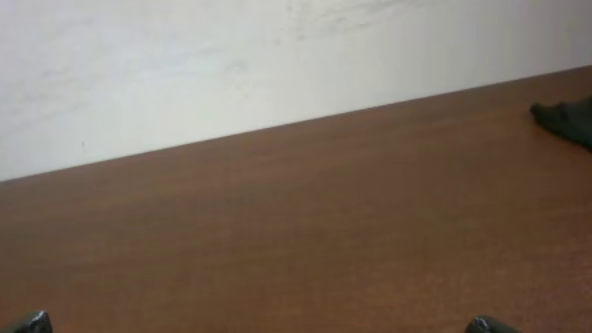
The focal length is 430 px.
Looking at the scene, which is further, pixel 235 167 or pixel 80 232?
pixel 235 167

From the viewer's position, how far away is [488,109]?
1.801ft

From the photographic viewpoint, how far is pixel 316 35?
22.82 inches

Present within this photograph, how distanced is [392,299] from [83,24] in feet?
1.702

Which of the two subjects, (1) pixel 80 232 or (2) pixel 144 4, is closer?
(1) pixel 80 232

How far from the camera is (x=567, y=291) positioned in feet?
0.986

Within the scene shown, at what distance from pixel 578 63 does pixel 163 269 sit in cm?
58.6

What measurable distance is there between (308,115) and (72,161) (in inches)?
14.98

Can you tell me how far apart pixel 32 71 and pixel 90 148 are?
0.447 feet

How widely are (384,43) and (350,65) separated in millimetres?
53

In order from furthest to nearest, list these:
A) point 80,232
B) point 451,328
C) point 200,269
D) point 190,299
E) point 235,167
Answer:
point 235,167
point 80,232
point 200,269
point 190,299
point 451,328

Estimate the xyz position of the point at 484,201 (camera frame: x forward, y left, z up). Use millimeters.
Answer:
(398, -166, -31)

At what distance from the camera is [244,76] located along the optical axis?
0.604 m

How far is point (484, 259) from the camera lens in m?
0.339

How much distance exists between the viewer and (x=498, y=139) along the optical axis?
48.6 centimetres

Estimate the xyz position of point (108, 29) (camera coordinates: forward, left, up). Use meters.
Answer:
(0.567, 0.253, 0.185)

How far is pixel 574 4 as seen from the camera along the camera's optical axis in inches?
22.43

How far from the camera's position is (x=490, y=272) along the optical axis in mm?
326

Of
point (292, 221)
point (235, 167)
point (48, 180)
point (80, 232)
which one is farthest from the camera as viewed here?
point (48, 180)

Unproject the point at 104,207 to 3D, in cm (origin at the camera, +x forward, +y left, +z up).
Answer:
(52.6, 24.2, -5.1)

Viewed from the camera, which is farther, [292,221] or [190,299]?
[292,221]

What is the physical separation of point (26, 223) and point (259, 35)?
39.3cm

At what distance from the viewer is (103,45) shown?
0.576m
